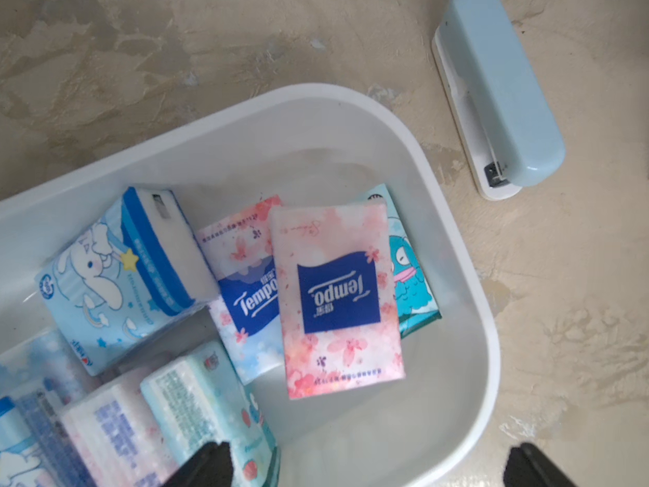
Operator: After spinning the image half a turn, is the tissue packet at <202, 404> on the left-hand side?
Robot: No.
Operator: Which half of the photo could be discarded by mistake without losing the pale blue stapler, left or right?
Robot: Left.
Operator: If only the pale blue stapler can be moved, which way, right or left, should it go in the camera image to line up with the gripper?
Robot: Left.
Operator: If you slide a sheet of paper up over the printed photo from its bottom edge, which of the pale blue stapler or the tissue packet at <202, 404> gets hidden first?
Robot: The tissue packet.
